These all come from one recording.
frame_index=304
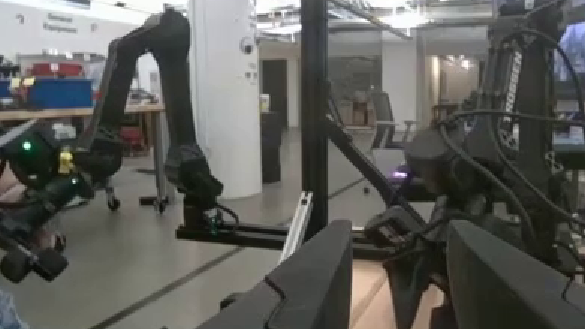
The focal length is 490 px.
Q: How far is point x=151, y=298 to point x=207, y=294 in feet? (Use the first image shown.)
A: around 0.9 ft
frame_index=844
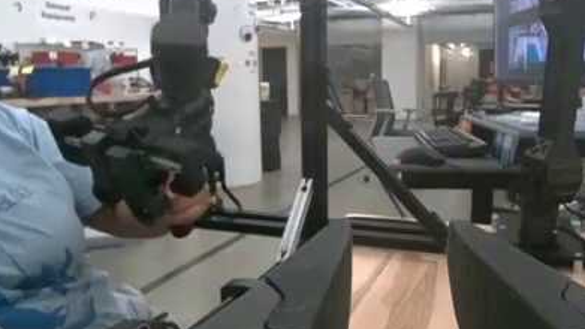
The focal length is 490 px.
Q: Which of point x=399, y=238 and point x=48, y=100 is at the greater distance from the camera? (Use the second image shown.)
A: point x=48, y=100
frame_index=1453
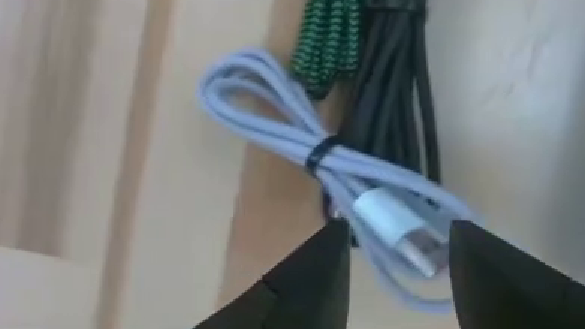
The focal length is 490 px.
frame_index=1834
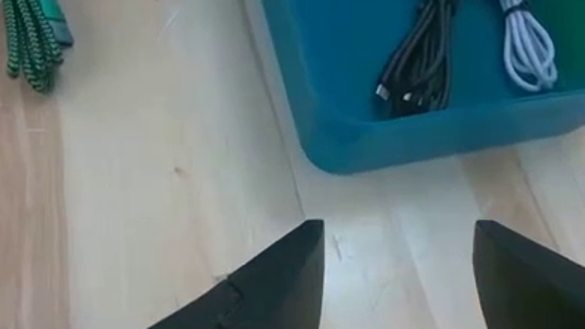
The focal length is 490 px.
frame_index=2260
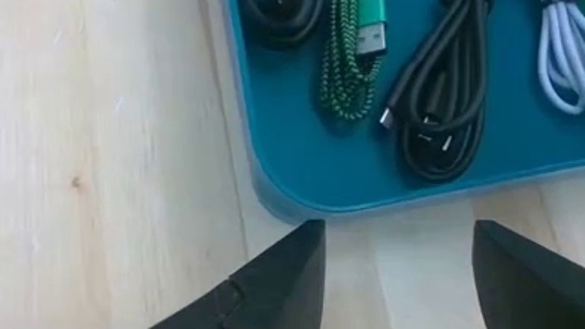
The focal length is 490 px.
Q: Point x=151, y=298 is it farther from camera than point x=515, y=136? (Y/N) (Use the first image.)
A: Y
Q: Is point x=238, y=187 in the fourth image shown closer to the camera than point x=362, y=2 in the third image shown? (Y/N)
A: N
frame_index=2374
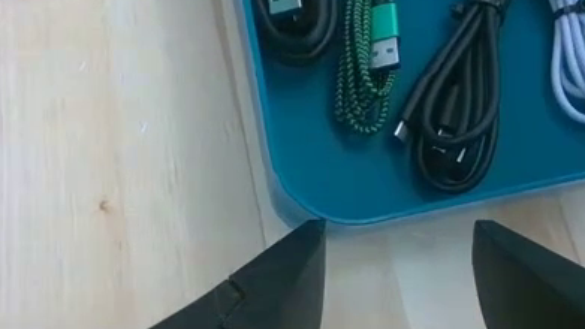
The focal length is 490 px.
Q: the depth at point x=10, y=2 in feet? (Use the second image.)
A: around 16.3 ft
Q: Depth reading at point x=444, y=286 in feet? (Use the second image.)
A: around 2.1 ft
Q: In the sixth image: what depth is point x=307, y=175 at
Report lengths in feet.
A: around 0.6 ft
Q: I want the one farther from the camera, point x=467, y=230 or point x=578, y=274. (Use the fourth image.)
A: point x=467, y=230
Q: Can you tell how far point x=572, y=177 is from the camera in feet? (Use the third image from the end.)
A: around 0.8 ft
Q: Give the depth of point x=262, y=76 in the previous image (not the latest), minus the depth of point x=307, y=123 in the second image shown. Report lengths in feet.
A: -2.0 ft
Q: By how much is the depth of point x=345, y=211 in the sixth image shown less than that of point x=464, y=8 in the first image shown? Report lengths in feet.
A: 15.6 ft
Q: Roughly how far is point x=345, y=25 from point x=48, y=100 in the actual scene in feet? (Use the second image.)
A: around 9.9 ft
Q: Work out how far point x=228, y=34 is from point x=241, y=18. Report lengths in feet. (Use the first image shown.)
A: around 0.7 ft
